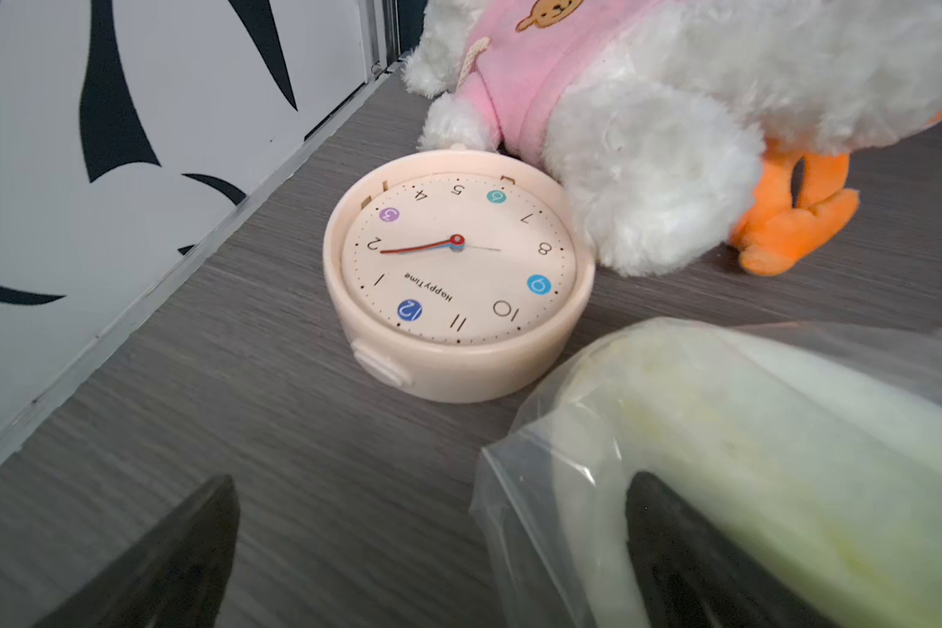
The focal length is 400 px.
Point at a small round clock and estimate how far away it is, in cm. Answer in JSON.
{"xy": [459, 260], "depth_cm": 17.6}
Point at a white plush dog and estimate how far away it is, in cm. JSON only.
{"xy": [830, 70], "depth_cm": 15.4}
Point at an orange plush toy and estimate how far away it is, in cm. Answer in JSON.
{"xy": [778, 232], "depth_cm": 19.2}
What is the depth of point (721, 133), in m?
0.14
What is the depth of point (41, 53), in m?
0.20
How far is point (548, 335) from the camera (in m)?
0.15
